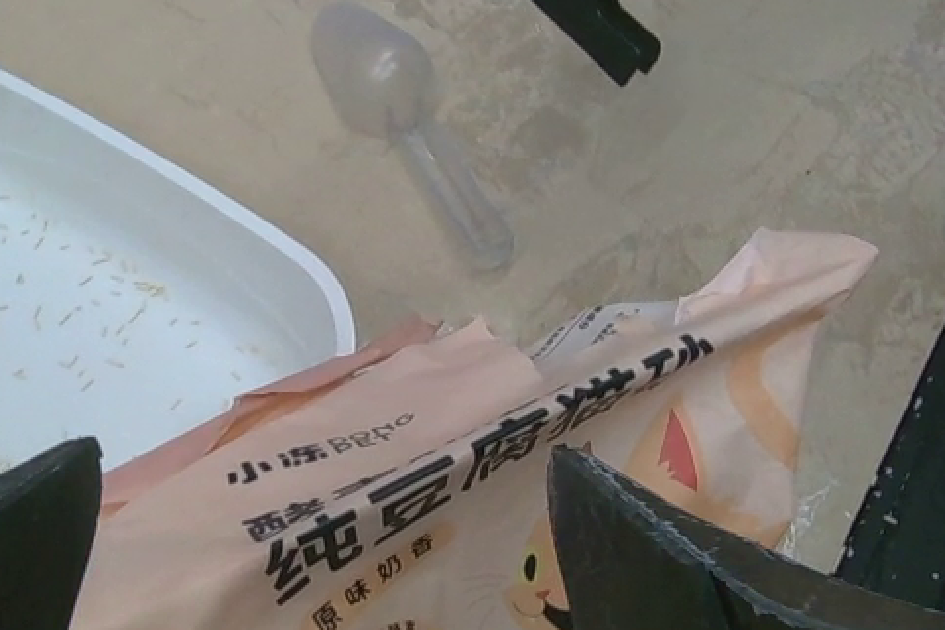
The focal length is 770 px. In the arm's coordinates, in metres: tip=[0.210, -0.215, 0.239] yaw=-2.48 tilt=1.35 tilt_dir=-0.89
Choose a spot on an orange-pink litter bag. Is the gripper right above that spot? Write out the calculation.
Orange-pink litter bag: at (333, 560)
Going straight down, the gripper lands at: (350, 541)
Gap right in the image ≈ -0.006 m
Gap up in the image ≈ -0.003 m
Image right, in the arm's axes = (cos(yaw), sin(yaw)) = (cos(-2.48), sin(-2.48)) = (-0.789, -0.614)
Image up, in the arm's axes = (-sin(yaw), cos(yaw)) = (0.614, -0.789)
Move = gap right * image right + gap up * image up = -0.006 * (-0.789, -0.614) + (-0.003) * (0.614, -0.789) = (0.003, 0.006) m
New position = tip + move = (0.210, -0.215) + (0.003, 0.006) = (0.213, -0.209) m
Length of the move = sqrt(0.003^2 + 0.006^2) = 0.007 m
Lined up (within 0.02 m)? 0.007 < 0.02, so yes
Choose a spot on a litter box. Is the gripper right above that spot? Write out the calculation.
Litter box: at (69, 284)
Going straight down, the gripper lands at: (350, 541)
Gap right in the image ≈ -0.173 m
Gap up in the image ≈ 0.184 m
Image right, in the arm's axes = (cos(yaw), sin(yaw)) = (cos(-2.48), sin(-2.48)) = (-0.789, -0.614)
Image up, in the arm's axes = (-sin(yaw), cos(yaw)) = (0.614, -0.789)
Move = gap right * image right + gap up * image up = -0.173 * (-0.789, -0.614) + 0.184 * (0.614, -0.789) = (0.249, -0.039) m
New position = tip + move = (0.210, -0.215) + (0.249, -0.039) = (0.459, -0.254) m
Length of the move = sqrt(0.249^2 + (-0.039)^2) = 0.252 m
Lined up (within 0.02 m)? 0.252 >= 0.02, so no
